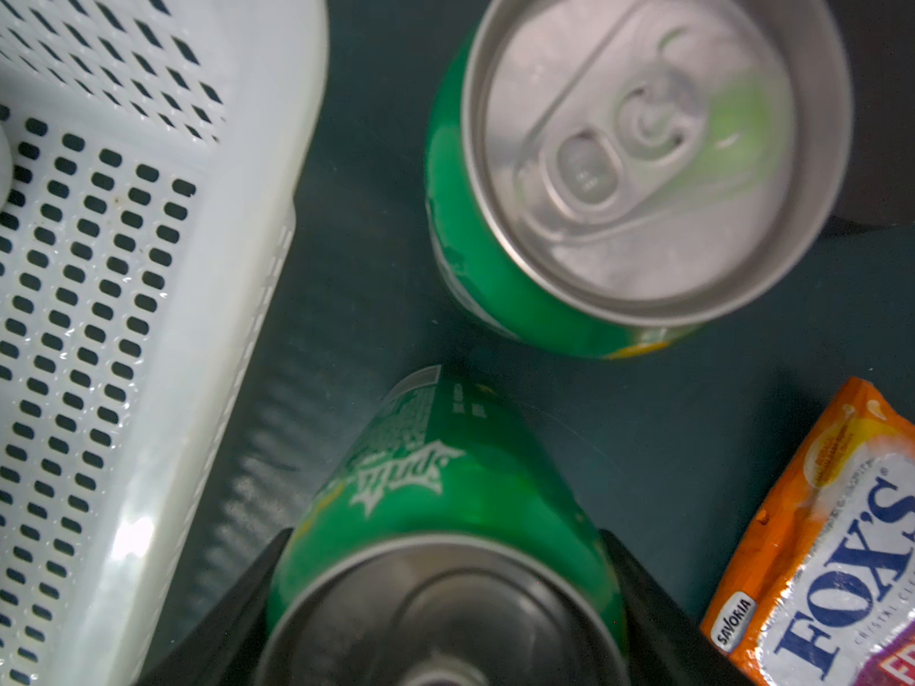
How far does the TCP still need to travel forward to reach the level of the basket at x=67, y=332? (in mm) 84 millimetres
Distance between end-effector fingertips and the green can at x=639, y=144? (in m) 0.09 metres
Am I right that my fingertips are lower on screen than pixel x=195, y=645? no
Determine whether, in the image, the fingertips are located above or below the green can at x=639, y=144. below
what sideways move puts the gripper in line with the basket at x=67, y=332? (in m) left by 0.16 metres
